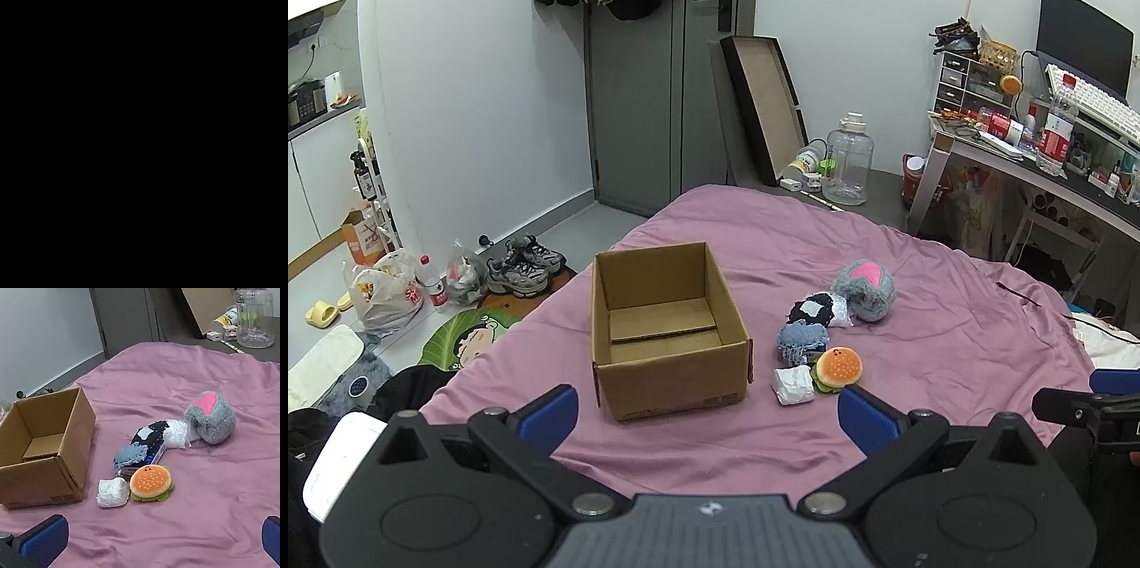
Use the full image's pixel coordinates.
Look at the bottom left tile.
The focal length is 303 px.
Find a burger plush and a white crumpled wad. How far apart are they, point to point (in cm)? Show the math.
Burger plush: at (152, 482), depth ≈ 40.7 cm
White crumpled wad: at (112, 492), depth ≈ 40.5 cm
Gap across the image ≈ 5.6 cm
Depth gap = 40.7 - 40.5 = 0.2 cm
Total distance = √(gap across the image² + depth gap²) = √(5.6² + 0.2²) = 5.6 cm
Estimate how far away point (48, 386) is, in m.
1.636
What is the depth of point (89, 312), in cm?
169.5
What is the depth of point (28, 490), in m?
0.417
